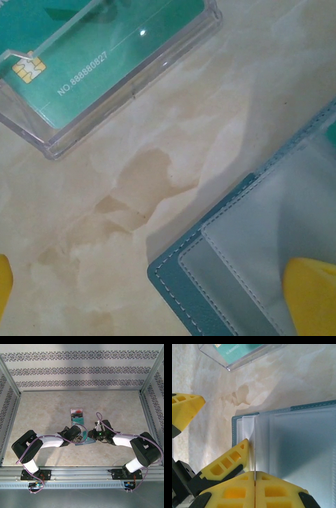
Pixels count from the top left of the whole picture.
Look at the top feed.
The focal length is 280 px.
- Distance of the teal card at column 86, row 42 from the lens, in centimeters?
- Its depth is about 10.7 centimeters.
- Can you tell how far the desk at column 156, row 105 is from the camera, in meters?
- Around 0.127 meters.
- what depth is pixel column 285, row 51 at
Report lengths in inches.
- Its depth is about 4.8 inches.
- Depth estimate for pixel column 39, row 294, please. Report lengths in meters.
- That's 0.118 meters.
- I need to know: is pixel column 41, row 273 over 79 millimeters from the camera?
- Yes
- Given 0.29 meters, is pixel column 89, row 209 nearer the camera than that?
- Yes
